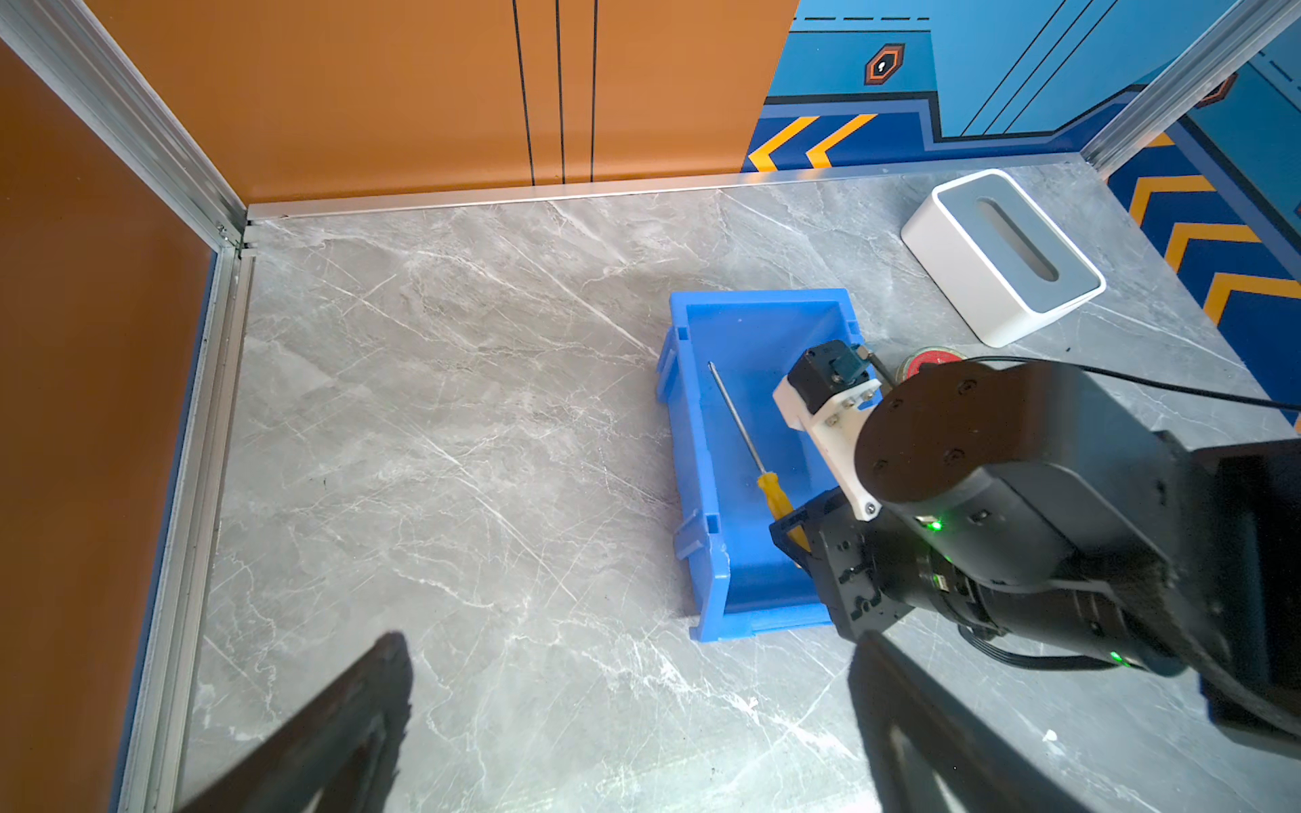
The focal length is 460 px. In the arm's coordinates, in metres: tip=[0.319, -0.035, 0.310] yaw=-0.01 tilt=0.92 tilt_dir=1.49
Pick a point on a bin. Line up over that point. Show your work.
Bin: at (756, 320)
Spot straight below the gripper: (594, 643)
Gap right in the picture ≈ 0.127 m
Gap up in the picture ≈ 0.230 m
Picture right, in the arm's axes = (cos(yaw), sin(yaw)) = (cos(-0.01), sin(-0.01)) = (1.000, -0.010)
Picture up, in the arm's axes = (-sin(yaw), cos(yaw)) = (0.010, 1.000)
Move = gap right × picture right + gap up × picture up = 0.127 × (1.000, -0.010) + 0.230 × (0.010, 1.000) = (0.129, 0.229) m
New position = tip + move = (0.319, -0.035) + (0.129, 0.229) = (0.448, 0.194) m
Length of the move = √(0.129² + 0.229²) = 0.263 m
Lined up already (within 0.02 m)? 0.263 ≥ 0.02, so no
